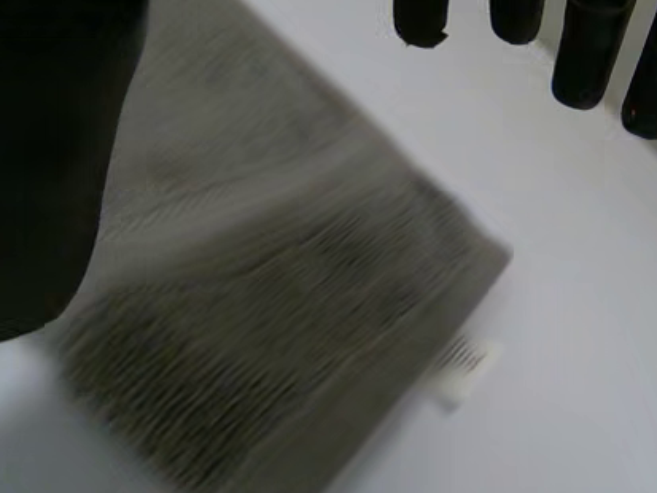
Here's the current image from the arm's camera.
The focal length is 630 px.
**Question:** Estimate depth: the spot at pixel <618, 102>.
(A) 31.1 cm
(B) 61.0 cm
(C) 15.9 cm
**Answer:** B

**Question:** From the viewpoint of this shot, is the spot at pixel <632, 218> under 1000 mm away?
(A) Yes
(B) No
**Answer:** A

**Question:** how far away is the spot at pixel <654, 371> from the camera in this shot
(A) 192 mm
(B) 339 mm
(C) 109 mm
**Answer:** B

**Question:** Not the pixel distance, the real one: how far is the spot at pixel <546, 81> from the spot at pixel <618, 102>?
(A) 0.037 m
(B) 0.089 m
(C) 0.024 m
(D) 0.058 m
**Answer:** B

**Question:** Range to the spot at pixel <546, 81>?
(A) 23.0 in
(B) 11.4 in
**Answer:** A

